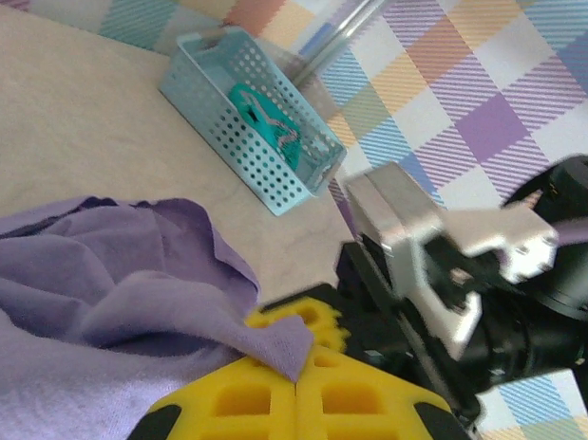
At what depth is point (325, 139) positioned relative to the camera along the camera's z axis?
70.3cm

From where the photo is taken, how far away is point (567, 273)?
0.166 metres

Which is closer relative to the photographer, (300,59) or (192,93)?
(192,93)

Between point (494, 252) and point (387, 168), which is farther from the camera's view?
point (387, 168)

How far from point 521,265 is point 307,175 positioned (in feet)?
1.910

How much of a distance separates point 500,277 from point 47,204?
0.372 m

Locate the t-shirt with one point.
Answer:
(88, 308)

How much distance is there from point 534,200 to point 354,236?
0.573m

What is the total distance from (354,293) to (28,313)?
0.224 m

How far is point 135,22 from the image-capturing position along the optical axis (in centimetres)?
54.7

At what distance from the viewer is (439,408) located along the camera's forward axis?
0.061 meters

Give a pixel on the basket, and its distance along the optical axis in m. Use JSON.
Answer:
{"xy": [218, 108], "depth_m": 0.521}

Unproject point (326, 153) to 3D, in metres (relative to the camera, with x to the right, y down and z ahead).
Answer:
(0.061, -0.127, 0.711)

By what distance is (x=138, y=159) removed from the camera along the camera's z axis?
45.9 cm

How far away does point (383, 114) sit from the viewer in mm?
754

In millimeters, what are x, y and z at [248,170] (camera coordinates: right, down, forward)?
(-68, -75, 560)

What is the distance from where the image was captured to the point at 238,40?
650 mm

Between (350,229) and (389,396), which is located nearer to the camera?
(389,396)

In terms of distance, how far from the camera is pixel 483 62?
0.638 m
